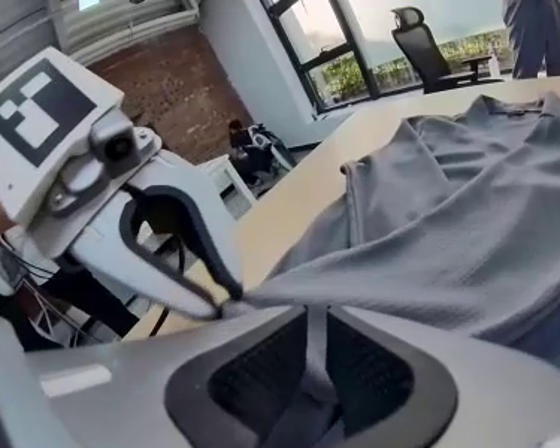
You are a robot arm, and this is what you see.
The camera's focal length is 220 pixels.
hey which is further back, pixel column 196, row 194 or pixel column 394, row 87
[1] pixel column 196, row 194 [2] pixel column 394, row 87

[2] pixel column 394, row 87

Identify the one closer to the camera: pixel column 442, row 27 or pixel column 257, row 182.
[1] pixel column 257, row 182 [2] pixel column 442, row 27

[2] pixel column 442, row 27

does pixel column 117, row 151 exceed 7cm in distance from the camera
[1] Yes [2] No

[1] Yes

